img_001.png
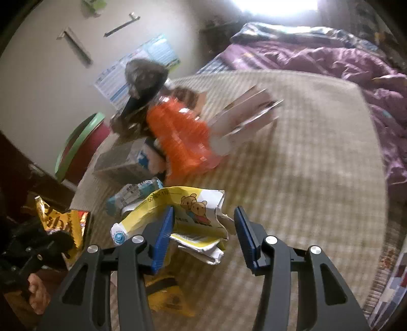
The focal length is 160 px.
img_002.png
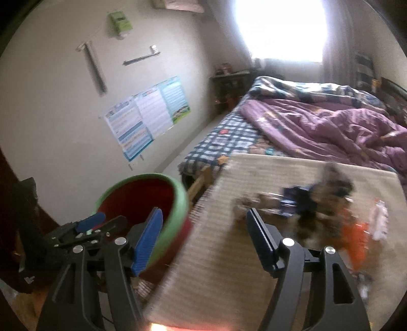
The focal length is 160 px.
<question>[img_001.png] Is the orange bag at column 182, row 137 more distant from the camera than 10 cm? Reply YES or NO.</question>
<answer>YES</answer>
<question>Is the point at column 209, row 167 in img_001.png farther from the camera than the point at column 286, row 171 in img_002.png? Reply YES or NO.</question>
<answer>NO</answer>
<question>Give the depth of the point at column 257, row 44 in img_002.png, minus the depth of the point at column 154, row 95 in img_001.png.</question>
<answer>164.5 cm</answer>
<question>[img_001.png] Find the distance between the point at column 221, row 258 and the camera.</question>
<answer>12.1 cm</answer>
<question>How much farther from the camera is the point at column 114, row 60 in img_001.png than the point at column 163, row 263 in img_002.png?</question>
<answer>92.3 cm</answer>
